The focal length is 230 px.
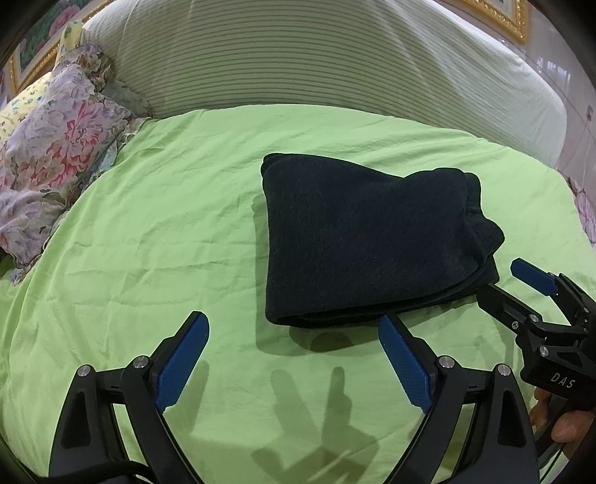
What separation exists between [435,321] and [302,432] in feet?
0.492

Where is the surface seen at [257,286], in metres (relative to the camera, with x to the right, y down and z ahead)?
(-0.032, 0.033, 0.203)

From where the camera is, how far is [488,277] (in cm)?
16.9

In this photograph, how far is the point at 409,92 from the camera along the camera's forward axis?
13.00 inches

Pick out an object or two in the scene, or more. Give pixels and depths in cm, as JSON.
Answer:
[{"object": "striped cushion-like headboard", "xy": [317, 59], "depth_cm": 29.9}, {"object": "green bed sheet", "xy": [168, 230], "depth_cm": 23.4}]

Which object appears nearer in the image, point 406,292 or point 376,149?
point 406,292

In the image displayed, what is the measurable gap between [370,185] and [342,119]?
0.769 feet

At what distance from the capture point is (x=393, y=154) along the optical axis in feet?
1.030

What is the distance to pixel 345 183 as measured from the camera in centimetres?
18.4

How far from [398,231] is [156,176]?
0.317 metres

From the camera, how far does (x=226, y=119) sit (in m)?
0.342

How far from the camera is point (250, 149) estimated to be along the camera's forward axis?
1.007ft

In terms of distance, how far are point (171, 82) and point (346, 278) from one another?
0.480 meters

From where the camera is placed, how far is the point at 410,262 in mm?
150

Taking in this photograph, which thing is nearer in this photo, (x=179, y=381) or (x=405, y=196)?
(x=179, y=381)

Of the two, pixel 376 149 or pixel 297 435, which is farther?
pixel 376 149

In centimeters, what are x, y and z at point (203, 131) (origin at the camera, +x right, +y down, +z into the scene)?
(-15.1, -19.8, 32.9)

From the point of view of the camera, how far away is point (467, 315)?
0.177 metres
